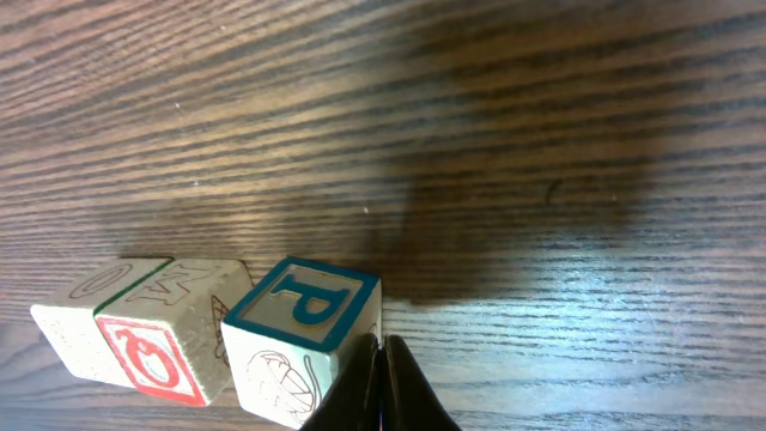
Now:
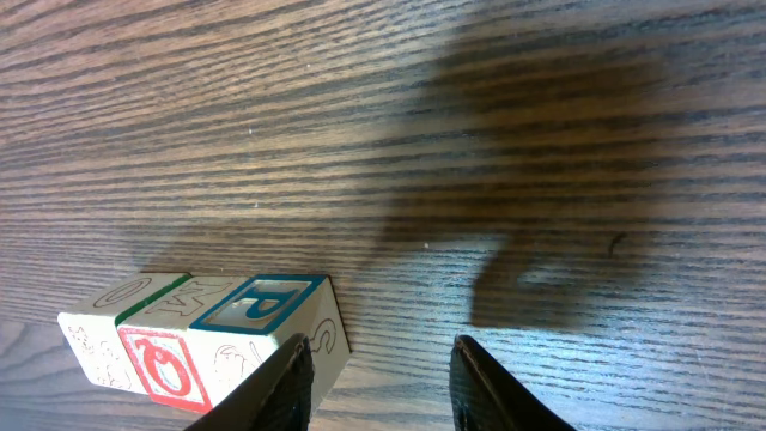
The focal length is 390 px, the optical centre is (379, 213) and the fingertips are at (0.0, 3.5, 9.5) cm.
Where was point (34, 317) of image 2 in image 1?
[7, 317]
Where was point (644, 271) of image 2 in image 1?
[584, 218]
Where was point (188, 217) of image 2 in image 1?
[134, 201]
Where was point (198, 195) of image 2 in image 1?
[138, 178]
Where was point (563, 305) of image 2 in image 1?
[507, 261]
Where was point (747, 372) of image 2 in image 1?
[692, 314]
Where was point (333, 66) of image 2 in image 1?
[247, 26]
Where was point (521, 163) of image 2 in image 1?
[448, 113]
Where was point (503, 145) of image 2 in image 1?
[427, 95]
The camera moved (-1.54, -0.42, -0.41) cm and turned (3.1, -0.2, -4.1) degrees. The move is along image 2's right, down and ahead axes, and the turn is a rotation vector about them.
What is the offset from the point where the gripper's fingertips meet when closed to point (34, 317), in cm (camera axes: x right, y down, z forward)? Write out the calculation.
Match in image 1: (7, 317)
Lens distortion: small
Without the rotation = (7, 317) rotated by (-3.1, 0.2, 4.1) degrees = (-3, 312)
Shift in x = -3 - 34 = -37 px
Pixels from centre = -3 - 379 = -382 px
Depth = (focal length * move right - pixels from centre * move ahead) / shift = (390 * (-1.54) - (-382) * (-0.41)) / (-37) = (-600.6 - 156.62) / (-37) = -757.22 / (-37) = 20.5 cm
Right of the camera ~ -18.4 cm
Down from the camera ~ 5.6 cm
Offset = (right, down, depth) - fingertips = (-18.4, 5.6, 20.5) - (0.0, 3.5, 9.5) = (-18.4, 2.1, 11.0) cm
Between the fingers? no
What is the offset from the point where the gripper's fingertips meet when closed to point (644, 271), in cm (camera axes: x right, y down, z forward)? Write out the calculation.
Match in image 1: (584, 218)
Lens distortion: small
Without the rotation = (584, 218) rotated by (-3.1, 0.2, 4.1) degrees = (585, 254)
Shift in x = 585 - 644 = -59 px
Pixels from centre = 585 - 379 = 206 px
Depth = (focal length * move right - pixels from centre * move ahead) / shift = (390 * (-1.54) - 206 * (-0.41)) / (-59) = (-600.6 - (-84.46)) / (-59) = -516.14 / (-59) = 8.7 cm
Right of the camera = (x - centre x) * depth / focal length = (644 - 379) * 8.7 / 390 = 5.9 cm
Down from the camera = (y - centre y) * depth / focal length = (271 - 213) * 8.7 / 390 = 1.3 cm
Offset = (right, down, depth) - fingertips = (5.9, 1.3, 8.7) - (0.0, 3.5, 9.5) = (5.9, -2.2, -0.8) cm
Between the fingers? no
